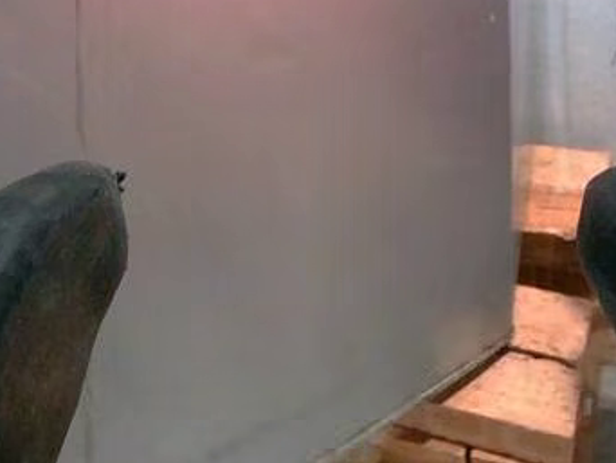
[INFO] the surface at (528, 361) z distance from camera (millimetres): 837
[INFO] distance from the surface at (17, 265) to the surface at (117, 245) (millimetres): 33
[INFO] distance camera to the surface at (117, 245) (millimetres): 102
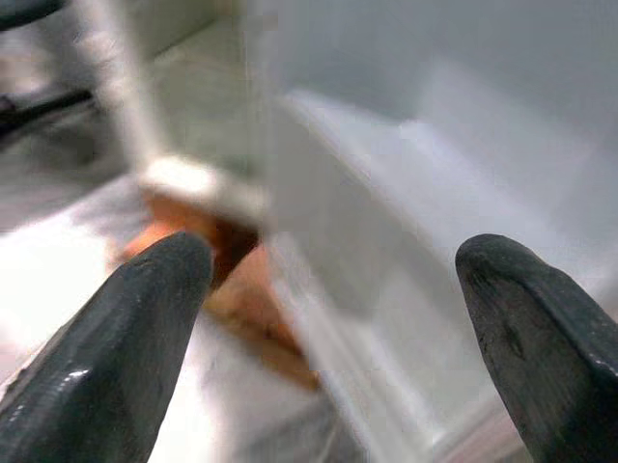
[INFO] the surface at (166, 327) z distance from camera (millimetres): 75
[INFO] distance from the surface at (211, 426) to the surface at (119, 416) (millimetres): 778
[INFO] distance camera to the surface at (119, 416) (millimetres): 60
